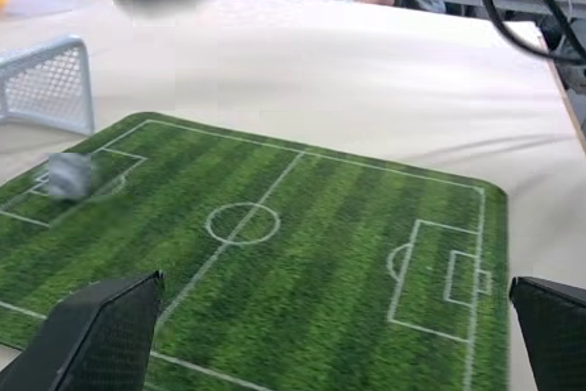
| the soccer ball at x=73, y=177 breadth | 0.8 inches |
